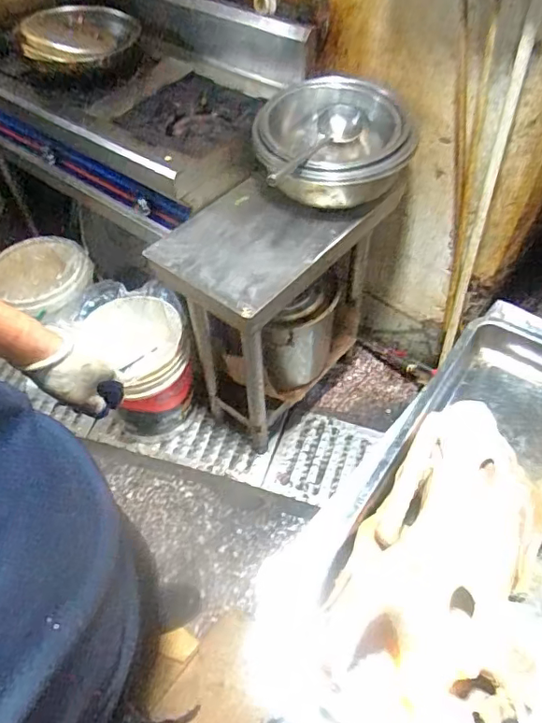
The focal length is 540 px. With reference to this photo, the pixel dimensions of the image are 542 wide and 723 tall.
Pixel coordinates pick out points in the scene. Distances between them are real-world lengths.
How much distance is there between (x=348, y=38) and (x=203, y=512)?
122.9 cm

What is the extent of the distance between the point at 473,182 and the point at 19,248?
1.246 metres

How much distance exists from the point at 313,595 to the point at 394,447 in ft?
2.680

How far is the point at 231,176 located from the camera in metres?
1.262

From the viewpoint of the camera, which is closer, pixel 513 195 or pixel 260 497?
pixel 513 195

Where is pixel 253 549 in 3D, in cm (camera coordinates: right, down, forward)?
(-4.5, 49.3, 141.6)

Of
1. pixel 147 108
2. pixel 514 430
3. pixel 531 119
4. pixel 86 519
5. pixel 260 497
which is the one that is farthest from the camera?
pixel 260 497

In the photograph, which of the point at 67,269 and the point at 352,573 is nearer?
the point at 352,573

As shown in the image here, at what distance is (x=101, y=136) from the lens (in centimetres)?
120.4

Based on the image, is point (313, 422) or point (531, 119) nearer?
point (531, 119)

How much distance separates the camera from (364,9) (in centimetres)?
116.4

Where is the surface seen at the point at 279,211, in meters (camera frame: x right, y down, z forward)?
(0.020, -0.341, 1.229)

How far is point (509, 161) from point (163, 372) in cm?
96.0

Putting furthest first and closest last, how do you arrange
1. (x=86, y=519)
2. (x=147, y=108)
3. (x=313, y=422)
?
(x=313, y=422)
(x=147, y=108)
(x=86, y=519)

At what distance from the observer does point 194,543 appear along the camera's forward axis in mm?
1438

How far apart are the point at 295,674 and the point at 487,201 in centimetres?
116.8

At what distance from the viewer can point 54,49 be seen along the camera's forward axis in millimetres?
1333

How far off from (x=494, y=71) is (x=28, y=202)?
1.534 metres

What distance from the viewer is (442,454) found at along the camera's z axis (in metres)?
0.615

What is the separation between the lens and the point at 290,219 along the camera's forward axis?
1.190 m

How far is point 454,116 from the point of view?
1188 millimetres

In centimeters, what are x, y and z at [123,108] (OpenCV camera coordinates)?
(-36.2, -62.1, 132.8)

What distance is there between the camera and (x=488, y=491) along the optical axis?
59.6cm
